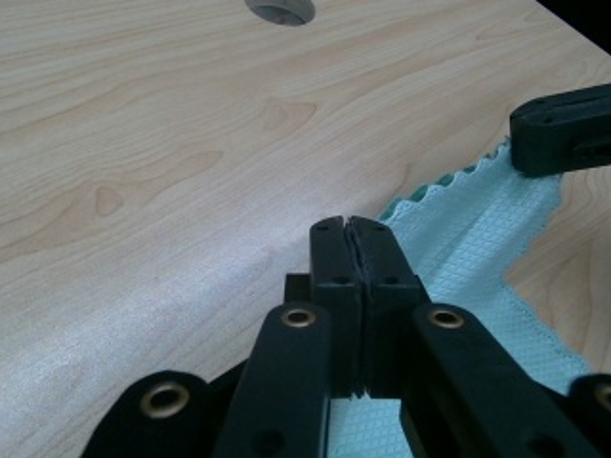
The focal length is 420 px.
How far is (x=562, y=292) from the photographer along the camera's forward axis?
211 mm

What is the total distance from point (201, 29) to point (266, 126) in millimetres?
86

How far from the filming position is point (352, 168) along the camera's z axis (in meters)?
0.222

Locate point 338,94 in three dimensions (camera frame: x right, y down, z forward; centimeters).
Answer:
(2.0, -8.2, 25.2)

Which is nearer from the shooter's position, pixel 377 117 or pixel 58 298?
pixel 58 298

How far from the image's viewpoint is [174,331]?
0.157 metres

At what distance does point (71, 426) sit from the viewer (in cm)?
13.4

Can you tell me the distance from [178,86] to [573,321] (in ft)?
0.777

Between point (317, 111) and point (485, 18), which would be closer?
point (317, 111)

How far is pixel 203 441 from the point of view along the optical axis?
0.053 meters

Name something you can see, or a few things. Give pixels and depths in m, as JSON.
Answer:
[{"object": "cloth", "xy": [474, 237], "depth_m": 0.168}]

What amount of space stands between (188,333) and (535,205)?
14.7 cm

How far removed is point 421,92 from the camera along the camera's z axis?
0.272m

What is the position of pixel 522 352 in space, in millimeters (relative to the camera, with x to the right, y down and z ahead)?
(98, 56, 187)

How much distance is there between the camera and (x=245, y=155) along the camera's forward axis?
0.210 meters

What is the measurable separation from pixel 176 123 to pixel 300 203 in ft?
0.249

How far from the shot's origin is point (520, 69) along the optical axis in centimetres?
31.7

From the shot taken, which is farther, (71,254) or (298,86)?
(298,86)
